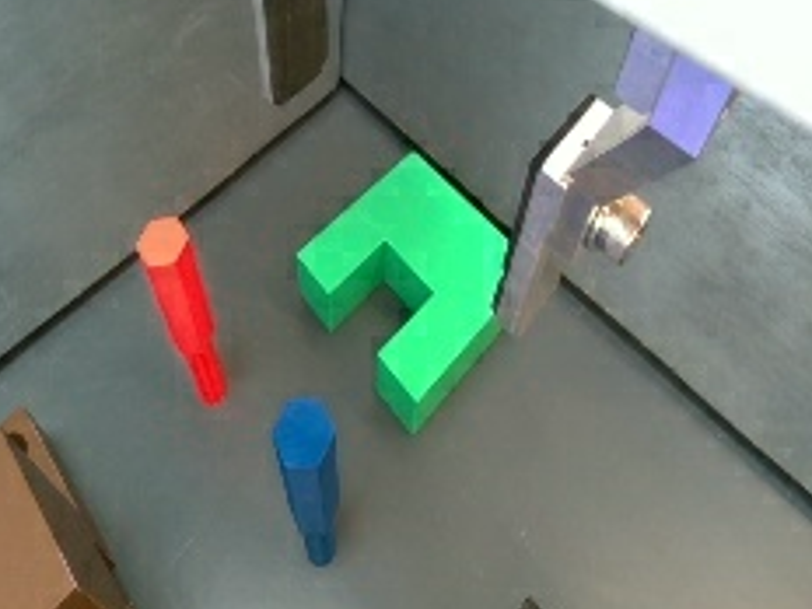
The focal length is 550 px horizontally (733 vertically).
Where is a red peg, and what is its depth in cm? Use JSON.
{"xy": [183, 306], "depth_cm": 24.9}
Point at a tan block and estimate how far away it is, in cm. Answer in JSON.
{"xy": [29, 579], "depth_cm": 17.3}
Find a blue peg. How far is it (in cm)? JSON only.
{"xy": [309, 484], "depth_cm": 20.0}
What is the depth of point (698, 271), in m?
0.310
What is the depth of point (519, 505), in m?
0.287
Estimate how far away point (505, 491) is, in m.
0.291
